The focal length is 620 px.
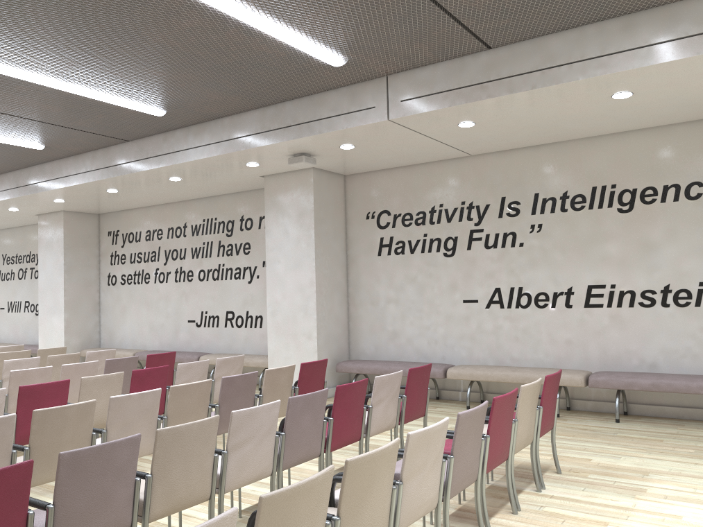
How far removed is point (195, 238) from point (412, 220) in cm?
482

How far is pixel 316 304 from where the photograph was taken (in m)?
9.29

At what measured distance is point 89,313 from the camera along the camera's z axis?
13.5 metres

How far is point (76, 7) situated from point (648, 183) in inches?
256

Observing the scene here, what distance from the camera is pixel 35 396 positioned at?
5217mm

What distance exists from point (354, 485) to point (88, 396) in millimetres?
3865

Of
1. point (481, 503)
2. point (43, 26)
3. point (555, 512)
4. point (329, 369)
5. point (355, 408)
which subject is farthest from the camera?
point (329, 369)

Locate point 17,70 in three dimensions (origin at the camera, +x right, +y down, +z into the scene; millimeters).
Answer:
(-3469, -2008, 6409)

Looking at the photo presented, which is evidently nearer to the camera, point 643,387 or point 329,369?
point 643,387

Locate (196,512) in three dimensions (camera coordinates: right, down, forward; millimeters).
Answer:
(-1144, 1836, 4530)

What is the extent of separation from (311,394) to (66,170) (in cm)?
795

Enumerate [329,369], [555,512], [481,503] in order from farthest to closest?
[329,369]
[555,512]
[481,503]

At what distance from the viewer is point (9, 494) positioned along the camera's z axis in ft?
8.69

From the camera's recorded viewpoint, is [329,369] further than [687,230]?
Yes

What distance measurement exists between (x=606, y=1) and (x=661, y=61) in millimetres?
710

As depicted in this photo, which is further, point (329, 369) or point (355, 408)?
point (329, 369)

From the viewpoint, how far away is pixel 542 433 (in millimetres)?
4959

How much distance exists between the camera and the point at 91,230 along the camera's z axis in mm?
13685

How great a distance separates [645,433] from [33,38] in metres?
7.25

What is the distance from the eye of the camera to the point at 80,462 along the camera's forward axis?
291 centimetres

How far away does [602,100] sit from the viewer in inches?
250

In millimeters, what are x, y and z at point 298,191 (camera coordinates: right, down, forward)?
(-817, -1112, 9534)

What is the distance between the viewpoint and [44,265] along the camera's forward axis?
44.3 ft
